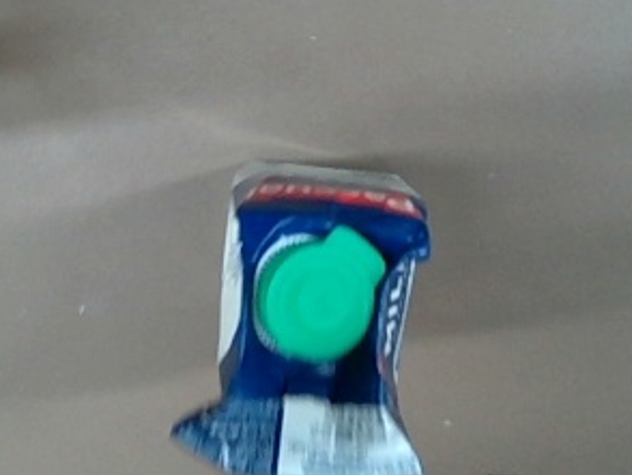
The distance from the camera to the point at (448, 297) is 42.1 centimetres.
The z-distance from the camera to the point at (624, 173) is 41.3 centimetres.
The distance from the point at (119, 274) to the point at (592, 392) is 24.8 centimetres.
The z-distance from the camera to the point at (314, 390) is 22.5 centimetres.
The point at (592, 392) is at a depth of 43.2 centimetres.
